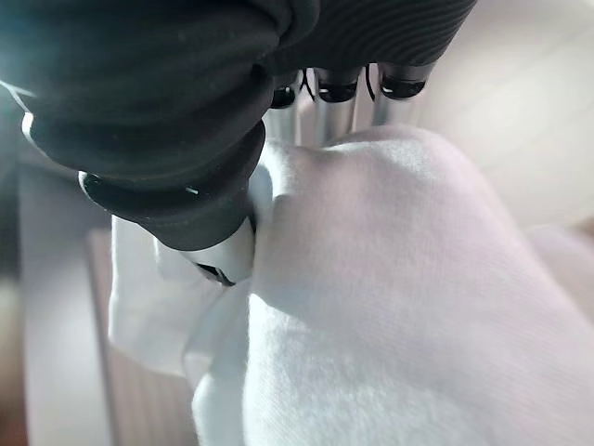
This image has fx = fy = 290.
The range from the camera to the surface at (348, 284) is 0.083 m.
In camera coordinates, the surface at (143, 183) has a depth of 0.064 m.
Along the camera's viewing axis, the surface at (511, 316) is 0.079 m out.
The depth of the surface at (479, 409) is 0.066 m.
